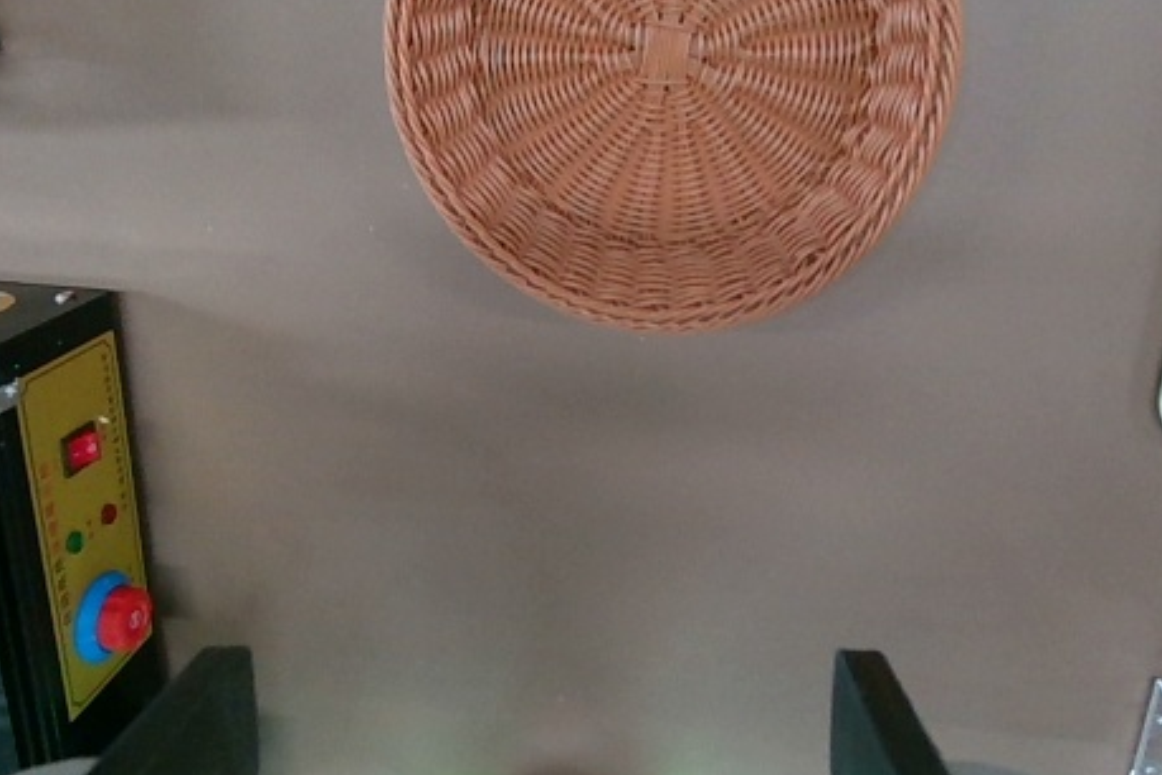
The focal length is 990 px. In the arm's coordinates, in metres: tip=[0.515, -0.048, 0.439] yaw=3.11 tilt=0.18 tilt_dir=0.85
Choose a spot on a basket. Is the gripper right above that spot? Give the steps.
Basket: pixel (674, 31)
Spot straight below the gripper: (681, 220)
Gap right in the image ~ -0.004 m
Gap up in the image ~ 0.105 m
Image right, in the arm's axes = (cos(yaw), sin(yaw)) = (cos(3.11), sin(3.11)) = (-1.000, 0.032)
Image up, in the arm's axes = (-sin(yaw), cos(yaw)) = (-0.032, -1.000)
Move = gap right * image right + gap up * image up = -0.004 * (-1.000, 0.032) + 0.105 * (-0.032, -1.000) = (0.001, -0.105) m
New position = tip + move = (0.515, -0.048) + (0.001, -0.105) = (0.516, -0.153) m
Length of the move = sqrt(0.001**2 + (-0.105)**2) = 0.105 m
Lined up (within 0.02 m)? 0.105 >= 0.02, so no
